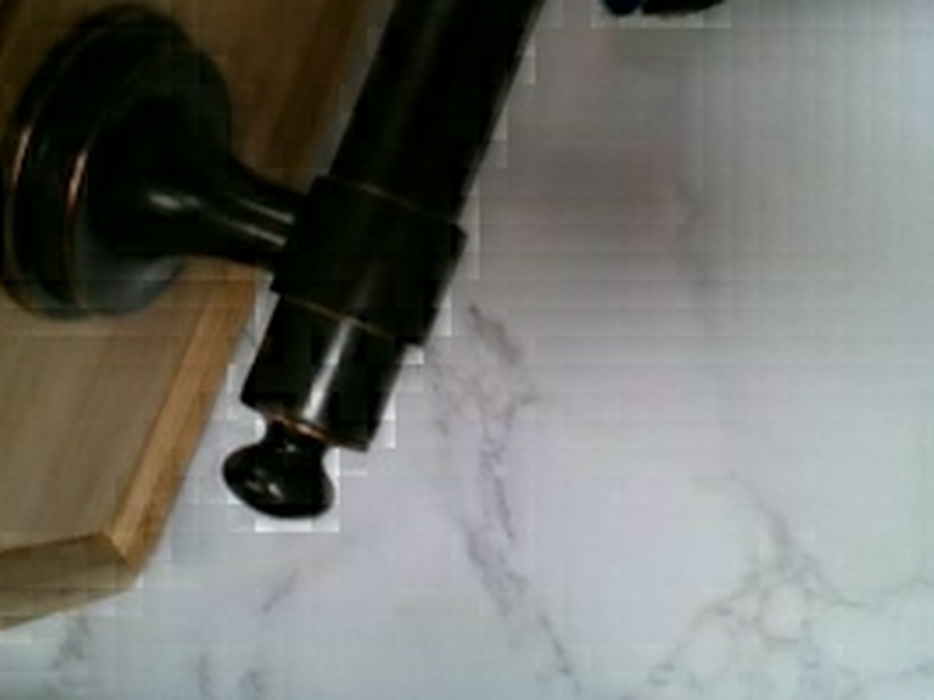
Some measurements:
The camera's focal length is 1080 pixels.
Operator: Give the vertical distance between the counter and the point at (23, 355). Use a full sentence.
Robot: The point at (23, 355) is 0.084 metres above the counter.
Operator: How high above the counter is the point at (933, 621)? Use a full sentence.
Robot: The point at (933, 621) is 0.000 metres above the counter.
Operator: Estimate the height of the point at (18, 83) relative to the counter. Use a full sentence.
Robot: Measured up from the counter, the point at (18, 83) is at 0.113 metres.
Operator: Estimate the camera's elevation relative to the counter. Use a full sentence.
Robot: The lens's height over the counter is 0.239 metres.
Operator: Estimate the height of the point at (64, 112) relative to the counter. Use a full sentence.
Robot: Measured up from the counter, the point at (64, 112) is at 0.108 metres.
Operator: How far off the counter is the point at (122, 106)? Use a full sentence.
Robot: The point at (122, 106) is 0.103 metres above the counter.
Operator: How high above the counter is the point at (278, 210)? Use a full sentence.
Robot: The point at (278, 210) is 0.090 metres above the counter.
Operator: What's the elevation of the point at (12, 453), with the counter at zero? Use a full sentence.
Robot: The point at (12, 453) is 0.074 metres above the counter.
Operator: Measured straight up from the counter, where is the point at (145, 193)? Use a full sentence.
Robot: The point at (145, 193) is 0.096 metres above the counter.
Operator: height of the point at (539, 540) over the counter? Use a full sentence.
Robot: Measured up from the counter, the point at (539, 540) is at 0.000 metres.
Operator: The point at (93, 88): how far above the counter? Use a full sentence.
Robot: Measured up from the counter, the point at (93, 88) is at 0.107 metres.
